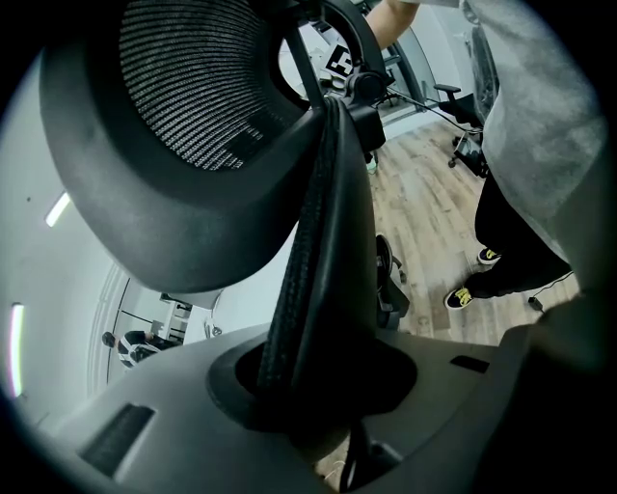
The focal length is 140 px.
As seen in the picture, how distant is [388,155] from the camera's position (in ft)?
4.80

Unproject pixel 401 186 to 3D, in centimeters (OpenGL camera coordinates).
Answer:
(88.1, 58.0, -118.1)

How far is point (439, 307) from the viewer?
65.0 cm

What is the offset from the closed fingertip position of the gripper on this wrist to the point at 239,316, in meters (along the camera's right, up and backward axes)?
(-0.274, -0.215, -0.393)

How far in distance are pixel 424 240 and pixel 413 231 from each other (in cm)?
12.1

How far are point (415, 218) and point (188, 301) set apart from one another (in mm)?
1575

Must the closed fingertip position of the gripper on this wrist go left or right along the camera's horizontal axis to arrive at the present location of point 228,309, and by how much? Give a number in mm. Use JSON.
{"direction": "left", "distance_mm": 361}

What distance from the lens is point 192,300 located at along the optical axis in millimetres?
591

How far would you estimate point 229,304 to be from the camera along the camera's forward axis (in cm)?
58.6

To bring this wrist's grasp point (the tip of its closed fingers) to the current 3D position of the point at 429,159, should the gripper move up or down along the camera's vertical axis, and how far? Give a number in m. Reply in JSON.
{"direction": "up", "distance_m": 0.935}

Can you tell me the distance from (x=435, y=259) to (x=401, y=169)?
102.7 centimetres

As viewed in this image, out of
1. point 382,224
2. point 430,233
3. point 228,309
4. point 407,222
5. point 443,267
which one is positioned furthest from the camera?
point 382,224

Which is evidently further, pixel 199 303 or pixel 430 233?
pixel 430 233

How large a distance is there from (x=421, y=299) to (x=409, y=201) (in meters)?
0.81

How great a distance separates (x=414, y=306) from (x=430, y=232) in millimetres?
538

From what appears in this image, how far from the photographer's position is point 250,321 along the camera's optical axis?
45.6cm

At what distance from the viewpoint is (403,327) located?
73.4cm

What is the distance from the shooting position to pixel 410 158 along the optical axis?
123.8 cm

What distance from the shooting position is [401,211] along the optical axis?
108.5 cm

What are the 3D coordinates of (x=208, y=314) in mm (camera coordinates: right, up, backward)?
(-557, -371, -680)

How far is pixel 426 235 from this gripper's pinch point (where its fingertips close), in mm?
1143

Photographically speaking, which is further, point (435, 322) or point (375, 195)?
point (375, 195)

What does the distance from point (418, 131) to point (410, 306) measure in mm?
2088

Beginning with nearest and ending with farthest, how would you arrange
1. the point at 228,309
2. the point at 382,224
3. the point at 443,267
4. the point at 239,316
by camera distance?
1. the point at 239,316
2. the point at 228,309
3. the point at 443,267
4. the point at 382,224

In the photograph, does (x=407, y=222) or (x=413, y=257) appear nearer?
(x=413, y=257)

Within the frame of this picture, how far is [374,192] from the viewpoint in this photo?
1.37 metres

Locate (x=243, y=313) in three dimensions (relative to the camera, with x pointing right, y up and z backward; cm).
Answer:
(-24.6, -24.8, -50.0)
